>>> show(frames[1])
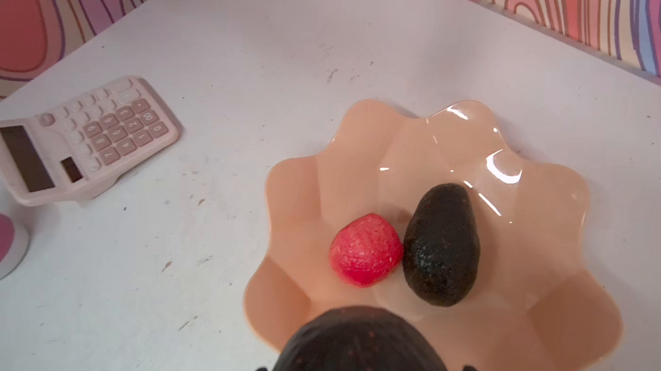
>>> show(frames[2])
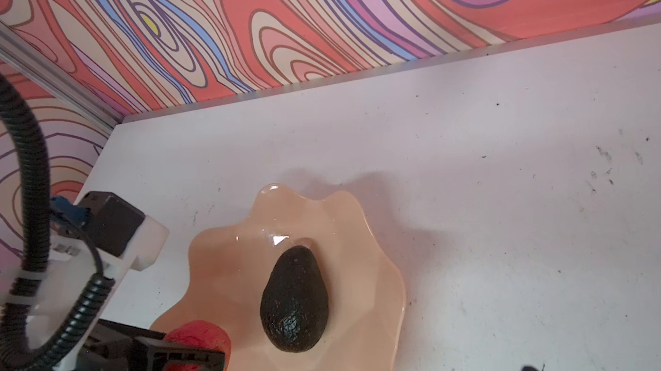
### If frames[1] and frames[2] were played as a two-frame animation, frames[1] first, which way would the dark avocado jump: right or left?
left

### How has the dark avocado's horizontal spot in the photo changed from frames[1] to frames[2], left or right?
left

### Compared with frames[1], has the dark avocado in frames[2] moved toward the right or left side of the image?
left

